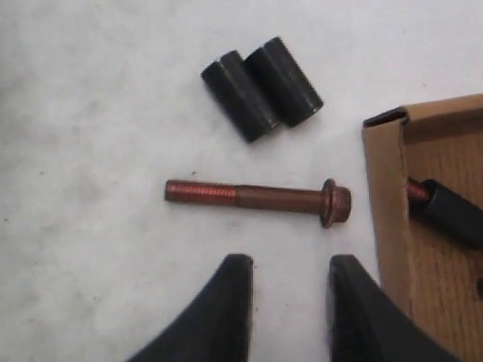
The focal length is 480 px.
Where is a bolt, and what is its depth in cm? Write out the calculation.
Position in the image: (330, 202)
Endpoints: (180, 203), (350, 203)
Size in the image = 350 - 180 = 170 px
Actual size: about 6.9 cm
Distance from the camera = focal length * actual size / size in the image = 480 * 6.9 / 170 = 19.5 cm
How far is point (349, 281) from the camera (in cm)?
10.1
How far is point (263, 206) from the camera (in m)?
0.193
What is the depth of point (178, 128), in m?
0.195
